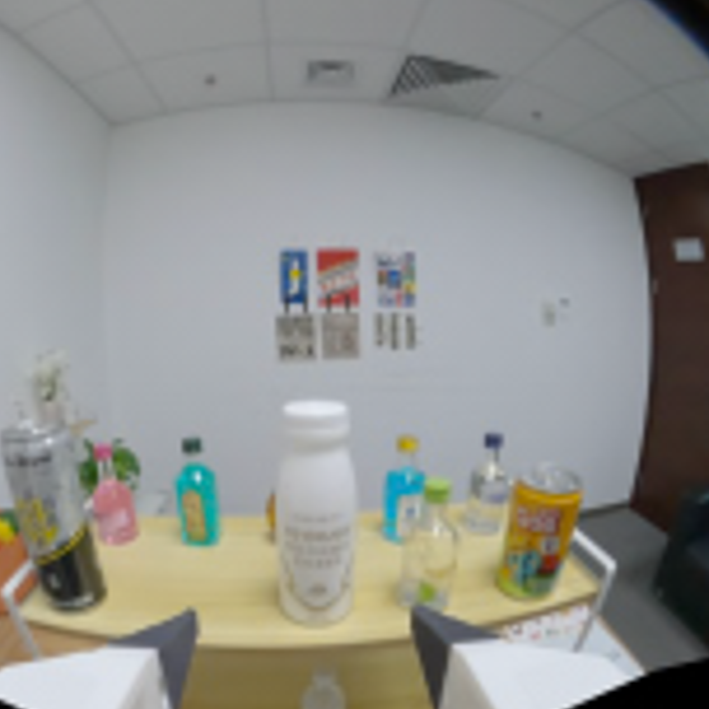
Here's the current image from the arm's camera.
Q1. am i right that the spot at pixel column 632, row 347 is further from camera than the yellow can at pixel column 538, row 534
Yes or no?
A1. yes

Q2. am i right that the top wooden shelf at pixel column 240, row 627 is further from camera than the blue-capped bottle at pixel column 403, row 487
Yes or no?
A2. no

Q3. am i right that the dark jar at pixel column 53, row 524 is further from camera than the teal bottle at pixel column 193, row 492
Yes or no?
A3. no

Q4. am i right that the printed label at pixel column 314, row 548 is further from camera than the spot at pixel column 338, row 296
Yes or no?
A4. no

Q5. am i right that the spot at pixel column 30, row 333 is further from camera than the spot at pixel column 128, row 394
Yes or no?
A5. no

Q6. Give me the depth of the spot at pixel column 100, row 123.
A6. about 163.2 cm

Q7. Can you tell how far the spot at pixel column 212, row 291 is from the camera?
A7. about 196.5 cm

